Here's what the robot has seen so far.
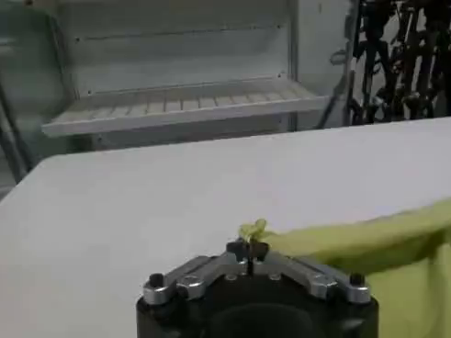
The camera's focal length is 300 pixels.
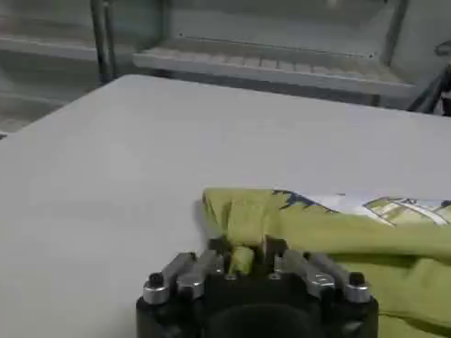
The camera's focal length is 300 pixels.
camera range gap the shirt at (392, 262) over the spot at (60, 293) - 4.1 cm
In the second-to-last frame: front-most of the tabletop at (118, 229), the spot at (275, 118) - the tabletop at (118, 229)
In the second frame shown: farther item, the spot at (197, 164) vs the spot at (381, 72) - the spot at (381, 72)
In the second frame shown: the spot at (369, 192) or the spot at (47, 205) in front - the spot at (47, 205)
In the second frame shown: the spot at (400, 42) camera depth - 113.8 cm
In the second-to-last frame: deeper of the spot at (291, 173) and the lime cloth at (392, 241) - the spot at (291, 173)
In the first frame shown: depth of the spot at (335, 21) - 123.4 cm
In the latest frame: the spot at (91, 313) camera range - 17.4 cm
